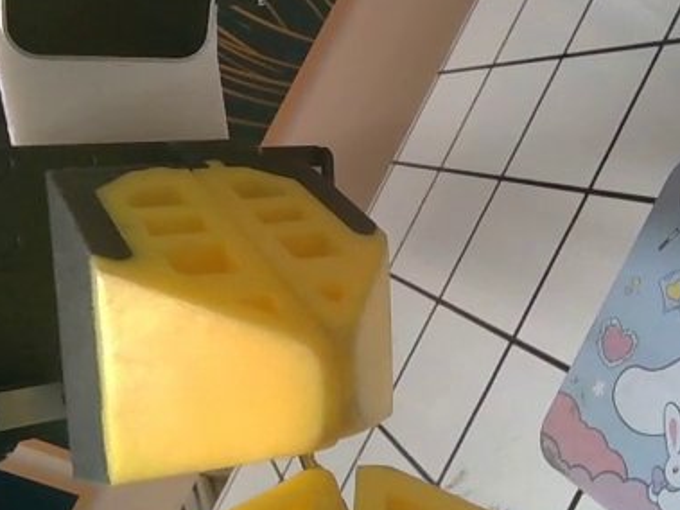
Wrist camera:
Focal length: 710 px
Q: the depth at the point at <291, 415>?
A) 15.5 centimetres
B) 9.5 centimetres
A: B) 9.5 centimetres
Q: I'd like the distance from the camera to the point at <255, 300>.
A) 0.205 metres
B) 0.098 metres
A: B) 0.098 metres
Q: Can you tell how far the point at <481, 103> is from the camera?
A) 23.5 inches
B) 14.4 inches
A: A) 23.5 inches
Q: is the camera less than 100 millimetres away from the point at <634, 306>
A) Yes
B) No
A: B) No
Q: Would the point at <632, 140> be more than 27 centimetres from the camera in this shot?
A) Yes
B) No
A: A) Yes
